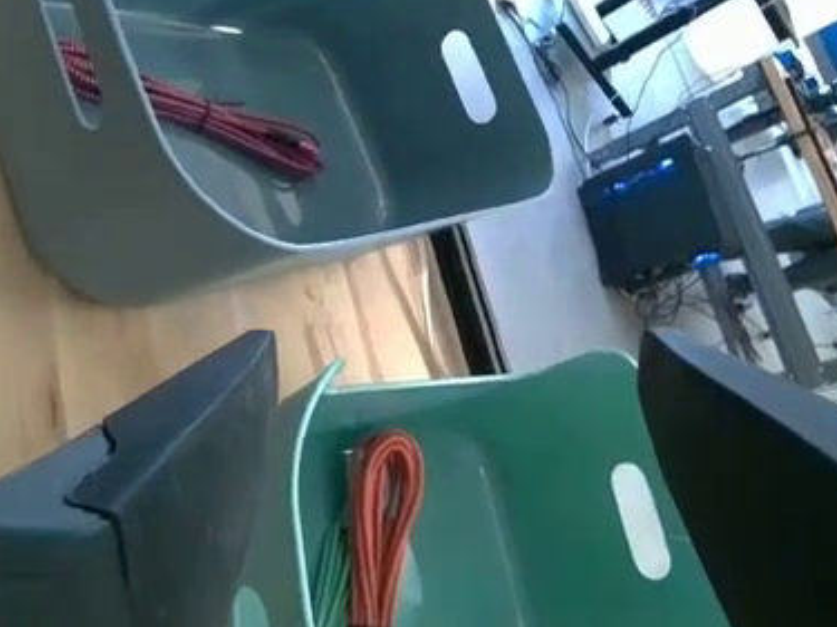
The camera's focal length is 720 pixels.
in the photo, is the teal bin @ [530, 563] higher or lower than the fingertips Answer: Lower.
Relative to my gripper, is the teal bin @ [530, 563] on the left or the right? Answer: Right.
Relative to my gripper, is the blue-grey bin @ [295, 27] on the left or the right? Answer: Left.
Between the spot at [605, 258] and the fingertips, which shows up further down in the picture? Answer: The fingertips.
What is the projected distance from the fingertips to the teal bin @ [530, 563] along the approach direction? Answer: Approx. 23.5 centimetres.
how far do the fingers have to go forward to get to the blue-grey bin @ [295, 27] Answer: Approx. 38.0 centimetres.
